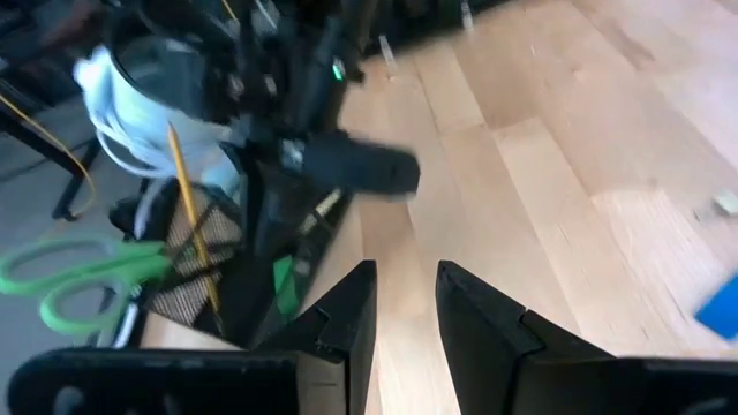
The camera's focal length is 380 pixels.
[request] Need the vertical delta between the gripper's pointing axis and the green-handled scissors @ (69, 283) in gripper coordinates. (in cm) Answer in a sentence.
[reply] The green-handled scissors @ (69, 283) are 6.8cm down.
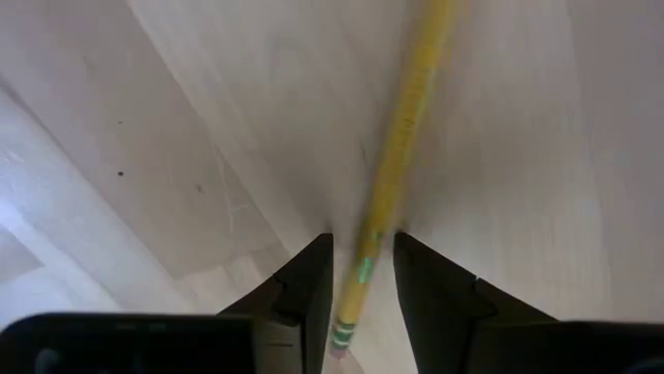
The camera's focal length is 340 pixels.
[request] Need the vertical delta between the gripper's pointing axis and the yellow pencil in gripper coordinates. (in cm) Answer in a sentence.
[reply] The yellow pencil is 3.2cm up.
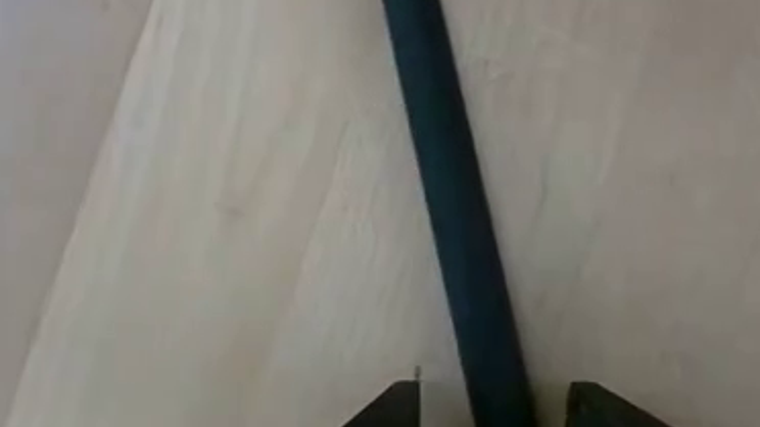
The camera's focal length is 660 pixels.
[request] Need the vertical delta between the gripper's pointing axis and the black pen @ (458, 274) in gripper coordinates. (in cm) Answer in a sentence.
[reply] The black pen @ (458, 274) is 2.1cm up.
